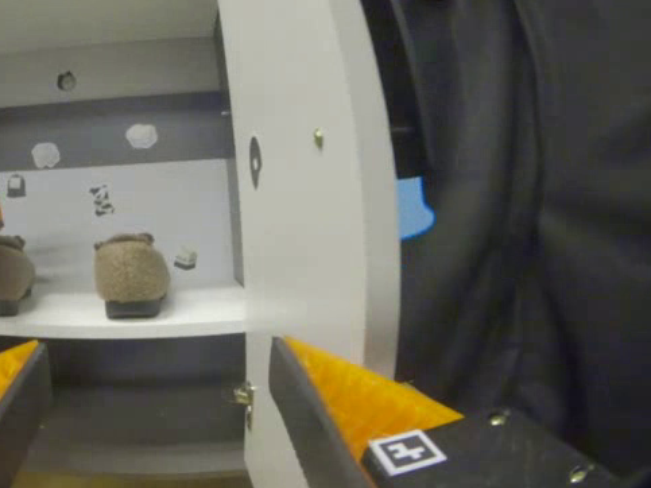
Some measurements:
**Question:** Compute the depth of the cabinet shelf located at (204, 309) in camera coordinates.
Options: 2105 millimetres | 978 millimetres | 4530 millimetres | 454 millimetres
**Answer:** 454 millimetres

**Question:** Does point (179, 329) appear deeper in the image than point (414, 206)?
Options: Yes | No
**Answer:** No

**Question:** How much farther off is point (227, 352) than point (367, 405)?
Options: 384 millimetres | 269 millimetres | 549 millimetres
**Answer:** 549 millimetres

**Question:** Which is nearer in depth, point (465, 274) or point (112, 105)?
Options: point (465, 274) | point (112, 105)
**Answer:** point (112, 105)

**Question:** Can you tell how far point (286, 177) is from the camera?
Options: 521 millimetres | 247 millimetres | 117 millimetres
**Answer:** 247 millimetres

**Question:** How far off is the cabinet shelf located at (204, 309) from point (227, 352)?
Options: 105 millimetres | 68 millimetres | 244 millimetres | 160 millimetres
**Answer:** 244 millimetres

